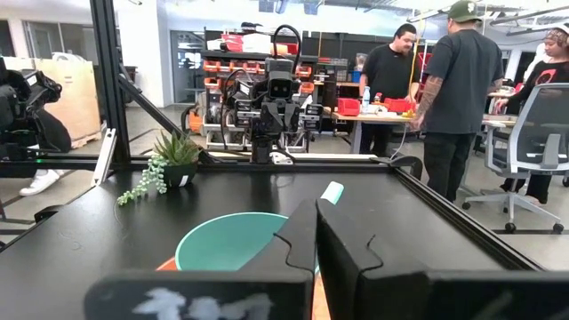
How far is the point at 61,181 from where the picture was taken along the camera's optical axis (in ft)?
9.070

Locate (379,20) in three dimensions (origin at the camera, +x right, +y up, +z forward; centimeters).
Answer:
(154.5, 233.2, 472.6)

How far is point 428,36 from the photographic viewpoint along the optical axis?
485.6 centimetres

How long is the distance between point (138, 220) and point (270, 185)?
0.290 meters

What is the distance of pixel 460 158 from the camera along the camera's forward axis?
1971mm

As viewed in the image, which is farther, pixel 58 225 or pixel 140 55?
pixel 140 55

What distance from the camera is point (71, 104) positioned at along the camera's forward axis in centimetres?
321.2

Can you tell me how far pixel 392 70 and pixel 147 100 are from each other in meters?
2.424

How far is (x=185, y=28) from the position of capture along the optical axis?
4785 millimetres

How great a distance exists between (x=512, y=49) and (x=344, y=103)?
4.167 metres

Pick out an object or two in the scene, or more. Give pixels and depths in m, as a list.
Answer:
- dark shirt (462,89): 1.729 m

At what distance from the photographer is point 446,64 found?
1696 mm

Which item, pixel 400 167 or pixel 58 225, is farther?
pixel 400 167

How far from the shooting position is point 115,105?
2.253ft

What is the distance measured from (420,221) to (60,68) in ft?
12.801

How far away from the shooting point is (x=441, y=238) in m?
0.479

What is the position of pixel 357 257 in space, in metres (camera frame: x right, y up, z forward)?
(0.016, -0.021, 0.063)

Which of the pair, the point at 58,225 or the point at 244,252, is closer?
the point at 244,252
